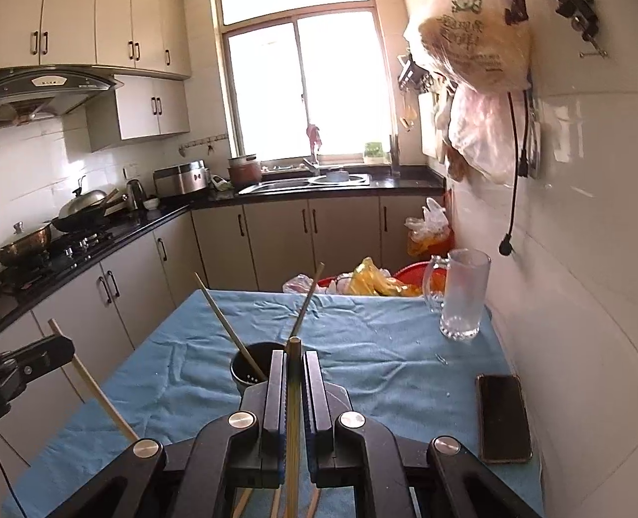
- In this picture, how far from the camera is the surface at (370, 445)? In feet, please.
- 0.2 feet
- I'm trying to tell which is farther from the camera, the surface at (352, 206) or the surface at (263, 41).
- the surface at (263, 41)
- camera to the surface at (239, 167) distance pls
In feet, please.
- 6.3 feet
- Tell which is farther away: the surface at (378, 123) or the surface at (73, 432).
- the surface at (378, 123)
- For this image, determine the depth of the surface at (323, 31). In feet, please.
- 5.6 feet
